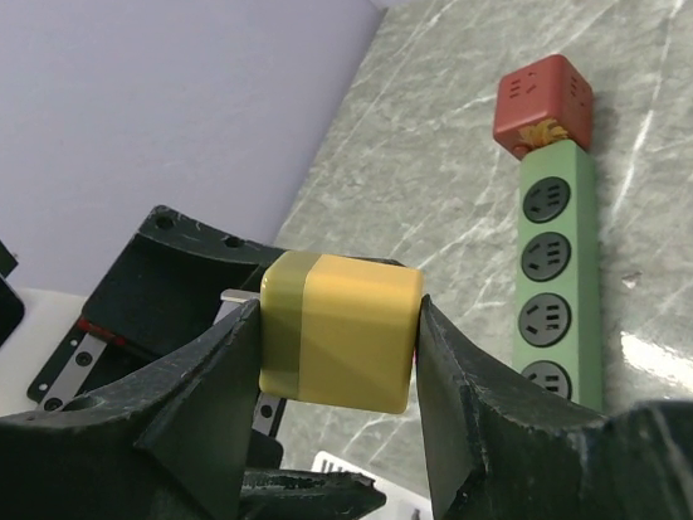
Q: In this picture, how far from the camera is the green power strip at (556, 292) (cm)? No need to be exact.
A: 32 centimetres
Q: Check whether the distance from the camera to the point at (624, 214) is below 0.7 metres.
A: yes
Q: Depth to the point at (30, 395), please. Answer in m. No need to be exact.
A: 0.19 metres
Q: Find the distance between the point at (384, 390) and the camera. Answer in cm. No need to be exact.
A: 14 centimetres
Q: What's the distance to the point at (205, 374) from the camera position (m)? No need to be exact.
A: 0.09 metres
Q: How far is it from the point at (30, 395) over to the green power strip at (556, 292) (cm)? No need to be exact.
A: 29 centimetres
